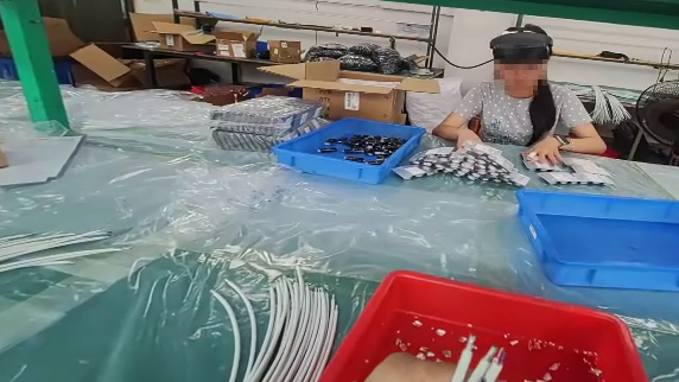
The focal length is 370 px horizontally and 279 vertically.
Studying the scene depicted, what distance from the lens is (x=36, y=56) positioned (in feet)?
2.963

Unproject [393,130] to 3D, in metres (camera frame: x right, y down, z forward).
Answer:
(0.153, -0.228, 1.057)

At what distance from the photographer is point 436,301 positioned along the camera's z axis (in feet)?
1.423

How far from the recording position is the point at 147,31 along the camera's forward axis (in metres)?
3.249

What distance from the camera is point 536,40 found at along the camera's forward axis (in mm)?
781

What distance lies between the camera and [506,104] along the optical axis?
3.550 feet

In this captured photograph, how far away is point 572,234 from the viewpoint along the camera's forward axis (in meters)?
0.600

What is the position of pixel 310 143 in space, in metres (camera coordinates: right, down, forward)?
(-0.065, -0.155, 0.943)

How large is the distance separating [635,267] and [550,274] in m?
0.111

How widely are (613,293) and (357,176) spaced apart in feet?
1.664

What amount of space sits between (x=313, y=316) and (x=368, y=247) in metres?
0.143

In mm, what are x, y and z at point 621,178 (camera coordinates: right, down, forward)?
(688, -25, 781)

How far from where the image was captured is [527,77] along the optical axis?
0.908 metres

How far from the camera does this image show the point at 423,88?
4.148 ft

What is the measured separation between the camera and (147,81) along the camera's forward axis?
347.9cm
